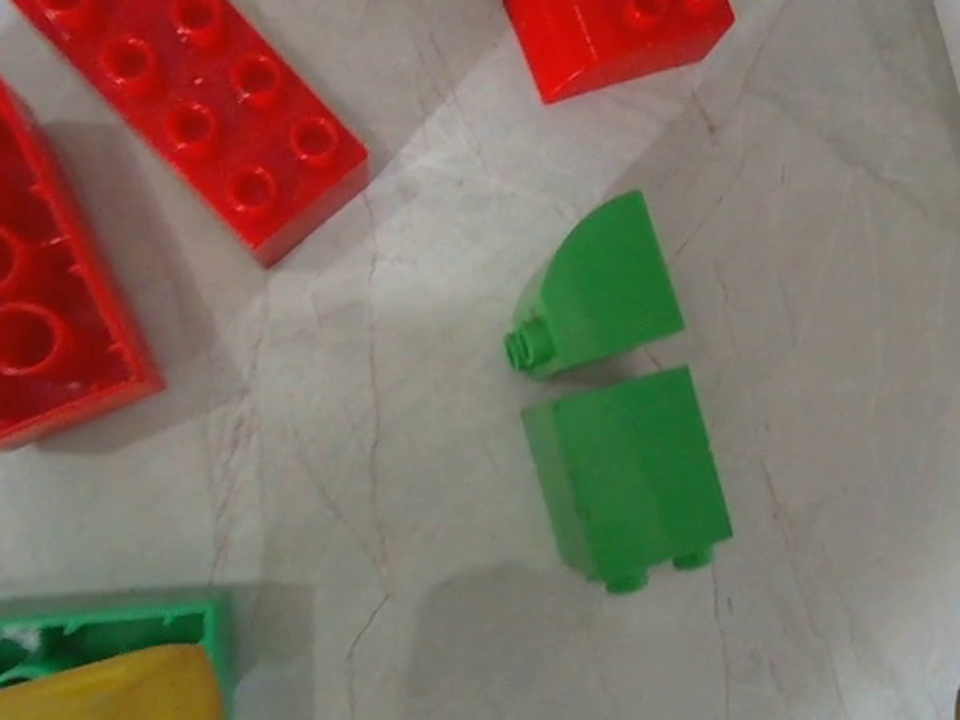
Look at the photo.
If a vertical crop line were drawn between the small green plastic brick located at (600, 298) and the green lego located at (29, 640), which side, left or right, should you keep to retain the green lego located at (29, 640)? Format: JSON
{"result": "left"}
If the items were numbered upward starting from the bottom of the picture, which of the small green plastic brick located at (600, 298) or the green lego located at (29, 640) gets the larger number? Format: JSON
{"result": "the small green plastic brick"}
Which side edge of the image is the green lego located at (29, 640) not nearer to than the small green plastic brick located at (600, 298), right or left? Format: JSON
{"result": "right"}
